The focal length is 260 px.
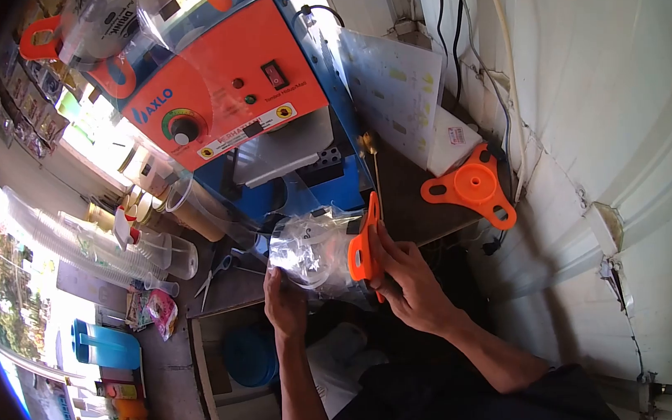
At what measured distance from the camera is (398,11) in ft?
1.396

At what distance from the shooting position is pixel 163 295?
51.1 cm

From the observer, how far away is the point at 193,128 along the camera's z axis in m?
0.227

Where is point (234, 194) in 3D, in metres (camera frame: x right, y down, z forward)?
(-0.145, -0.021, 0.344)

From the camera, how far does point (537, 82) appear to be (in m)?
0.195

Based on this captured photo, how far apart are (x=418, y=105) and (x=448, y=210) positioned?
169 mm

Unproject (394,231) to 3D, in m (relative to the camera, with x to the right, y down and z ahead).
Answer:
(0.096, 0.035, 0.411)

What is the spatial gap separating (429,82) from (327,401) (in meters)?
0.627

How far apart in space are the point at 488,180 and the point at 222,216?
20.32 inches

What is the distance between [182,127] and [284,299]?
0.257m

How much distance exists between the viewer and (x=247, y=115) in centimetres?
23.4

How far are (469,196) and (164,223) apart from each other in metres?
0.700

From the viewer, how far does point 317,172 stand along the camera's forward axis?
0.494 m

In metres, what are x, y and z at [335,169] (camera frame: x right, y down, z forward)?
(-0.001, -0.075, 0.474)

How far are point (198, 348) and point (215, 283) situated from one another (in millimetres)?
184

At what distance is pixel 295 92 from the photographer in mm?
221

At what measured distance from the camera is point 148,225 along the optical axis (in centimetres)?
52.6

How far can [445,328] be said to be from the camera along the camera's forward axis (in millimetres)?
277
